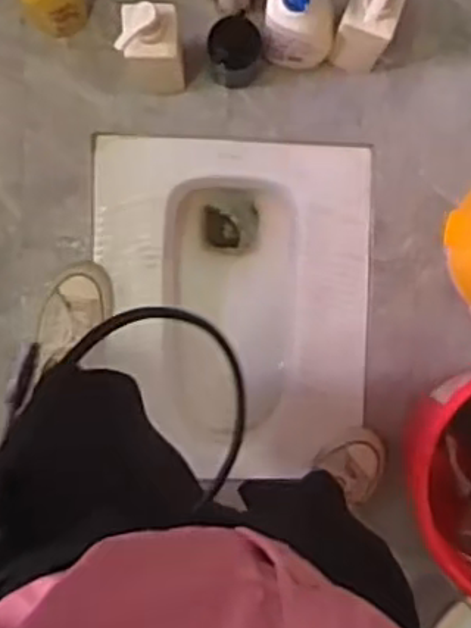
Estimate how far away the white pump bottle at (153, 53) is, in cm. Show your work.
Edges: (149, 1), (149, 92)
Actual size ≈ 12.3 cm
Apparent size = 92 − 1 = 91 px
Focal length ≈ 870 px
Distance from the camera = focal length × actual size / apparent size = 870 × 12.3 / 91 = 117.6 cm
